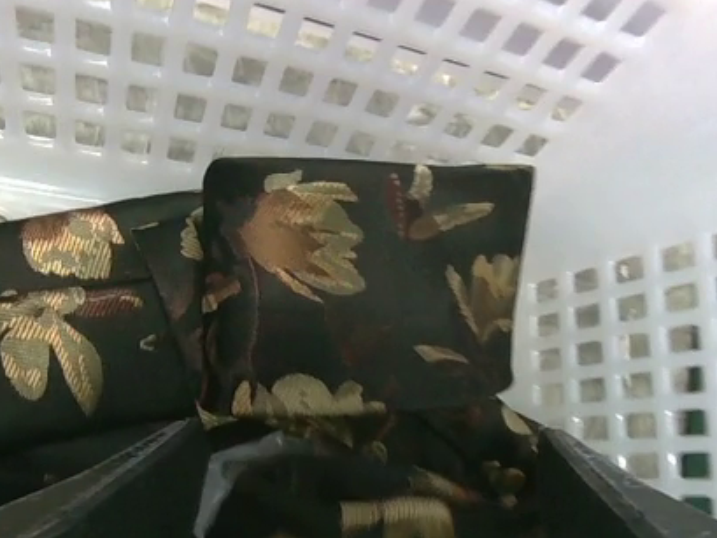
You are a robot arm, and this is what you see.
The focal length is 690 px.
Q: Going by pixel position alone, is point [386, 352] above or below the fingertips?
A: above
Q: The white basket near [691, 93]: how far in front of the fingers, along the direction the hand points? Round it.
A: around 6 cm
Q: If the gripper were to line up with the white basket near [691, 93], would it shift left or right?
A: right
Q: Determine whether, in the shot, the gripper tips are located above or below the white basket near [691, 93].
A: below
